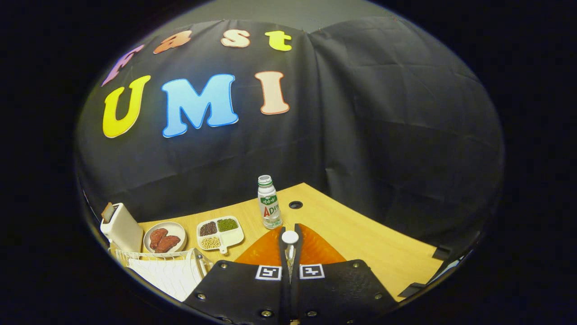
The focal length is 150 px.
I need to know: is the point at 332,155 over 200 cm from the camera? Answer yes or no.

no

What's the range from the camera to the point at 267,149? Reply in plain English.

77.0 cm, roughly.

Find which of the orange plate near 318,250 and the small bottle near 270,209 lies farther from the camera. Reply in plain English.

The small bottle is deeper.

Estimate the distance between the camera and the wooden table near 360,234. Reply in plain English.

I'd estimate 35.2 cm.

